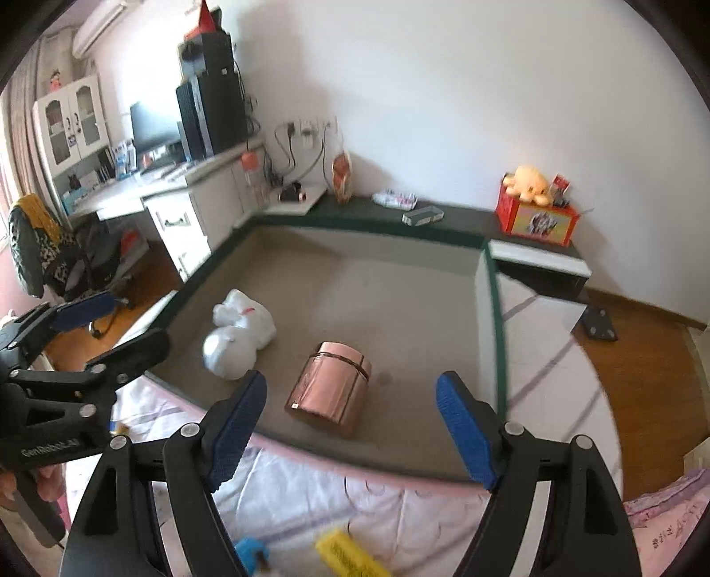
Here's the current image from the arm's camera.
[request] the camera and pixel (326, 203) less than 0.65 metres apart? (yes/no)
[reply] No
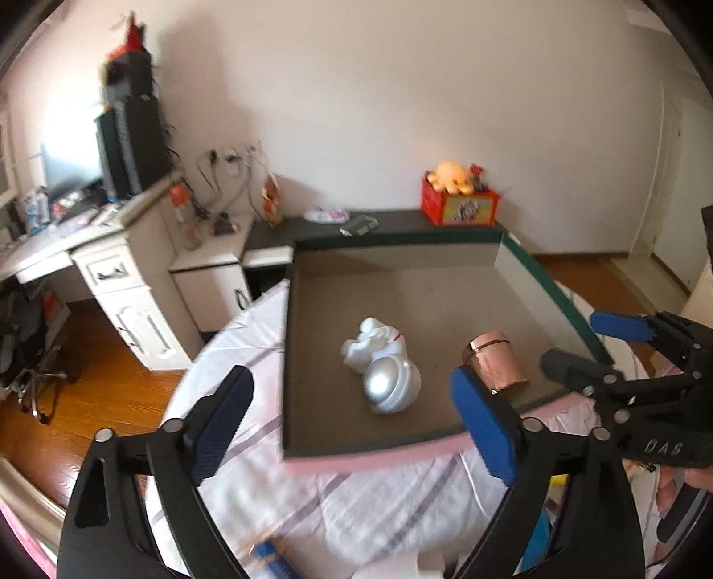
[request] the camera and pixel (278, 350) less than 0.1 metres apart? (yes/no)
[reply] No
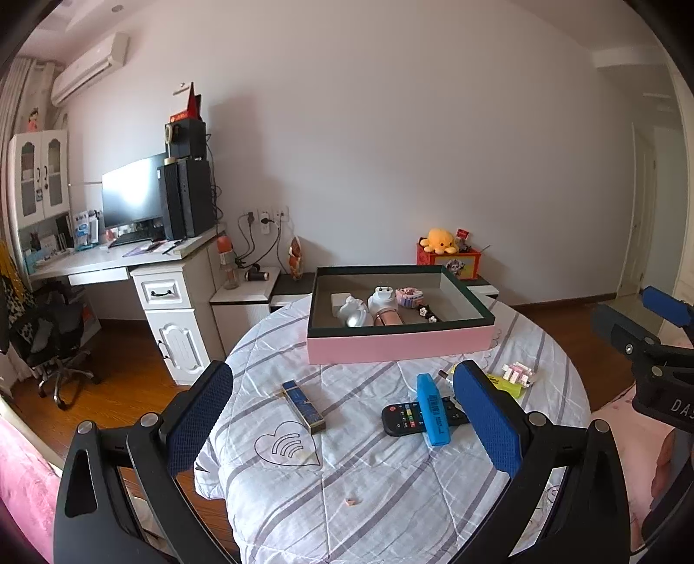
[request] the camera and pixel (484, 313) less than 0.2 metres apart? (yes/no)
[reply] No
